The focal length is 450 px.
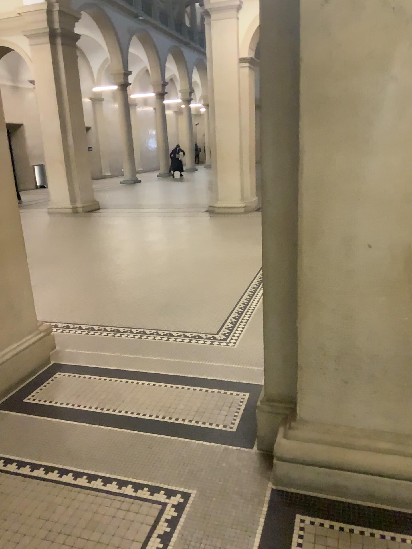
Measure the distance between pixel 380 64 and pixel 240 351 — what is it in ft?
7.49

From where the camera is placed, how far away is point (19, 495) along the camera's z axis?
2.04 m

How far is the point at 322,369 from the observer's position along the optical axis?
1.94m

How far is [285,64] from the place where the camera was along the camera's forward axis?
1838 mm

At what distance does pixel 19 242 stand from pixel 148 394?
52.0 inches

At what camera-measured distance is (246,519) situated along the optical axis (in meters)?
1.86

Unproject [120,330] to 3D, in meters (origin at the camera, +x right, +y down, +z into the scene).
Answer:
(-0.72, 0.52, 3.83)

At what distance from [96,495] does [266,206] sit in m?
1.51

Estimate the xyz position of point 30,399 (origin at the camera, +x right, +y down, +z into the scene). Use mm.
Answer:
(-1098, 818, 2842)

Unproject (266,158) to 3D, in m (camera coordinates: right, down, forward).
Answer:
(0.27, -0.49, 2.01)

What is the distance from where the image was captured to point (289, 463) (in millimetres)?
2021

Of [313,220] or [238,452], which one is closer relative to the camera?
[313,220]

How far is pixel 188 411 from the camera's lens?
2648mm

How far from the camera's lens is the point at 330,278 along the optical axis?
1.83 metres

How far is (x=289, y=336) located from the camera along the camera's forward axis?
2137mm

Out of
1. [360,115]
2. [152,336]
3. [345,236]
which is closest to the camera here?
[360,115]

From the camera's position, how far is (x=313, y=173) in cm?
173

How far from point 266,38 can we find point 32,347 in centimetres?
245

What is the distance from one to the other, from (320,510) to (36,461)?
137 cm

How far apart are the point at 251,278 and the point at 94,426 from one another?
276cm

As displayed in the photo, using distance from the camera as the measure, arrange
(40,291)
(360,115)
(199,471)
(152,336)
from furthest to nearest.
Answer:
(40,291)
(152,336)
(199,471)
(360,115)

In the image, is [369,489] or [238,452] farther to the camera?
[238,452]

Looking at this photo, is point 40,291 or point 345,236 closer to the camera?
point 345,236
